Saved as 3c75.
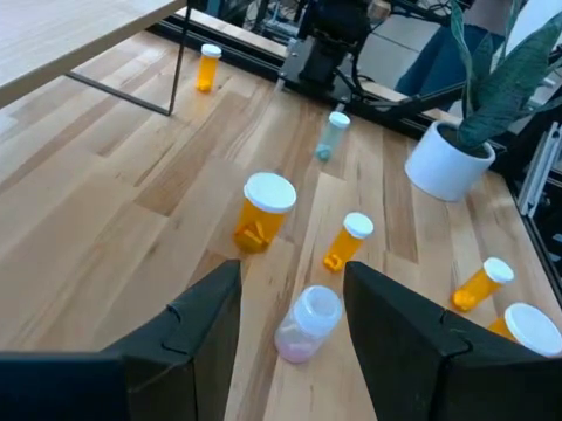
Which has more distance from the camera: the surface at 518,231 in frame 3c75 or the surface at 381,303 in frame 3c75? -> The surface at 518,231 in frame 3c75 is deeper.
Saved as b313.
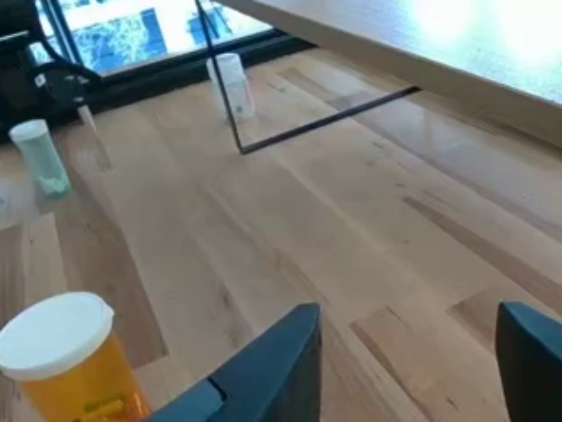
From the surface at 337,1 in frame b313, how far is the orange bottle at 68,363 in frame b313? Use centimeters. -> I get 20.9 centimetres.
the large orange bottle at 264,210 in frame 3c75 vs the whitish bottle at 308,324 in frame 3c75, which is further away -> The more distant is the large orange bottle.
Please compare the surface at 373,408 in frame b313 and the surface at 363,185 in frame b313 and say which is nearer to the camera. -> The surface at 373,408 in frame b313 sits closer.
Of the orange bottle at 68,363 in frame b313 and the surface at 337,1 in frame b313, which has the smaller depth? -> The nearer one is the orange bottle at 68,363 in frame b313.
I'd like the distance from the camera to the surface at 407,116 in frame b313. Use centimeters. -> Estimated at 51.8 centimetres.
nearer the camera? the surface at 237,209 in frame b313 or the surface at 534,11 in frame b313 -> The closer one is the surface at 534,11 in frame b313.
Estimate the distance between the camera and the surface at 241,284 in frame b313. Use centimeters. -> I'd say 35.9 centimetres.
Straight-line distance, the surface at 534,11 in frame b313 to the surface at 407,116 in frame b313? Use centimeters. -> About 30.4 centimetres.
